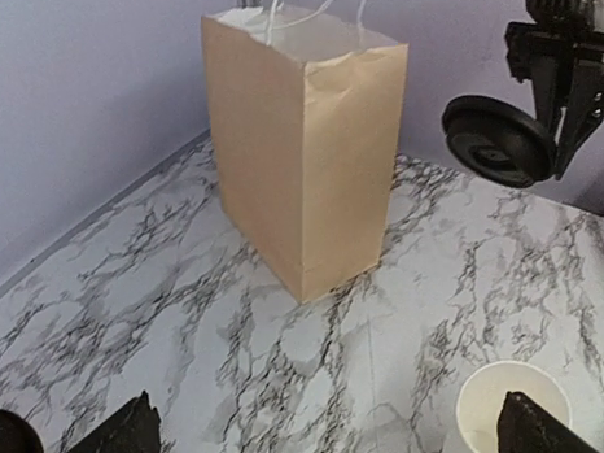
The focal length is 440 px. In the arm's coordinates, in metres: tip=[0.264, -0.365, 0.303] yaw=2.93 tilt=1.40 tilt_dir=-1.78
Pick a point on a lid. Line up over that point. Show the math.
Lid: pixel (499, 140)
Going straight down, the gripper lands: below the picture
Gap right in the picture ~ 0.104 m
Gap up in the picture ~ 0.177 m
Picture right, in the arm's axes = (cos(yaw), sin(yaw)) = (cos(2.93), sin(2.93)) = (-0.978, 0.210)
Picture up, in the arm's axes = (-sin(yaw), cos(yaw)) = (-0.210, -0.978)
Move = gap right * picture right + gap up * picture up = 0.104 * (-0.978, 0.210) + 0.177 * (-0.210, -0.978) = (-0.139, -0.151) m
Target = tip + move = (0.264, -0.365) + (-0.139, -0.151) = (0.125, -0.516) m
Distance to move = sqrt((-0.139)**2 + (-0.151)**2) = 0.205 m
Lined up before moving (within 0.02 m)? 0.205 >= 0.02, so no
